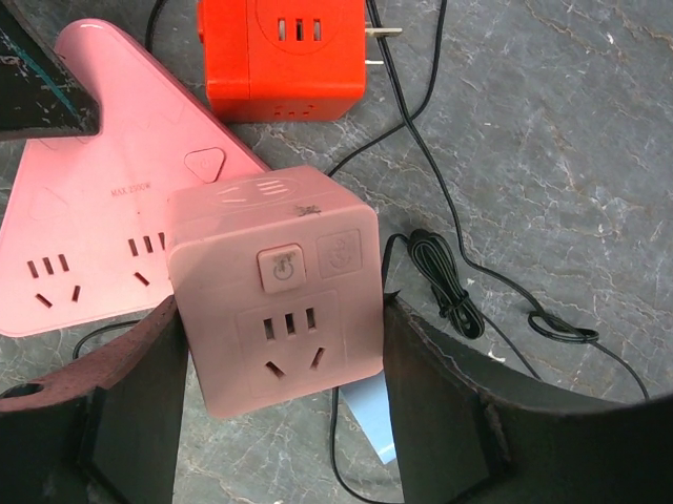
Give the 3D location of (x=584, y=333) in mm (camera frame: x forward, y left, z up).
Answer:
(258, -133, -44)

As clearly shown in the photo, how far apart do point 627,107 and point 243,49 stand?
0.210 metres

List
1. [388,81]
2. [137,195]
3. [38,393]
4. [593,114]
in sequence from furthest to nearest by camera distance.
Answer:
[593,114] → [388,81] → [137,195] → [38,393]

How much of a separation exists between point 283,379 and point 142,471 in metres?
0.049

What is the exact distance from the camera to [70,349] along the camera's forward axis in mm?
213

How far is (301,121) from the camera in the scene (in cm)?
22.2

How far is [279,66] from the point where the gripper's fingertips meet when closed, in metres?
0.084

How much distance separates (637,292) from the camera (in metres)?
0.270

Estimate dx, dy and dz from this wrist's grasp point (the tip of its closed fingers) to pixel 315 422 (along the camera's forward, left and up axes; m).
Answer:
(0.093, -0.005, -0.074)

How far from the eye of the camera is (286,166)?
8.80 inches

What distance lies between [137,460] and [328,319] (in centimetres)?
6.1

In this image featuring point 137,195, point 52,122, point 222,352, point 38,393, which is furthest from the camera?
point 137,195

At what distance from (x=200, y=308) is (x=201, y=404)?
0.434ft

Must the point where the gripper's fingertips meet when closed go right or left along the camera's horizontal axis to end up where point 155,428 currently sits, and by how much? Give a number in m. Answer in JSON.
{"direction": "left", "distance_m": 0.025}

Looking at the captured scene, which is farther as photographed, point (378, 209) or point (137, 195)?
point (378, 209)

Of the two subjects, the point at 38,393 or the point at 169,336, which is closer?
the point at 38,393

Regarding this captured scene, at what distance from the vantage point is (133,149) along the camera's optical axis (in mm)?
172

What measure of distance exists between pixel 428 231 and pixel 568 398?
0.173 m

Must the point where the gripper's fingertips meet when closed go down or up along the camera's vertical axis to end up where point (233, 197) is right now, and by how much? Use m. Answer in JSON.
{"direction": "up", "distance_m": 0.034}

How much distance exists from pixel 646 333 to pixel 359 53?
0.231m

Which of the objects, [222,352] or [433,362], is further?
[222,352]

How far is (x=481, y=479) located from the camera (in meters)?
0.073

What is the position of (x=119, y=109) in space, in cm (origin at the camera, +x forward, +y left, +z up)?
(16.7, 8.3, 5.5)

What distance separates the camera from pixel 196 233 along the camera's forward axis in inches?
4.62

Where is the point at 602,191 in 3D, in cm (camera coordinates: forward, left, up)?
(25.8, -14.2, 3.3)

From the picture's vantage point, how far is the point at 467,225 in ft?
0.805

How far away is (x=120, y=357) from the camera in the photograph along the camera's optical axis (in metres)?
0.089
